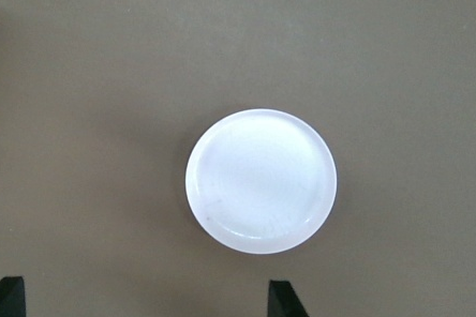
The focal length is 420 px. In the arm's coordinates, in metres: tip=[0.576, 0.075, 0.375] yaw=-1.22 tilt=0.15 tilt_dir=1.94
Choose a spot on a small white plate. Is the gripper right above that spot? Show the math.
Small white plate: at (262, 171)
Spot straight below the gripper: (208, 150)
Offset right in the picture: about 0.068 m
Offset up in the picture: about -0.027 m
Picture right, in the arm's axes = (cos(yaw), sin(yaw)) = (cos(-1.22), sin(-1.22)) = (0.344, -0.939)
Picture up, in the arm's axes = (-sin(yaw), cos(yaw)) = (0.939, 0.344)
Move = offset right * picture right + offset up * picture up = 0.068 * (0.344, -0.939) + (-0.027) * (0.939, 0.344) = (-0.002, -0.073) m
New position = tip + move = (0.576, 0.075) + (-0.002, -0.073) = (0.574, 0.002) m
Distance to move = sqrt((-0.002)^2 + (-0.073)^2) = 0.073 m
Lined up (within 0.02 m)? 0.073 >= 0.02, so no
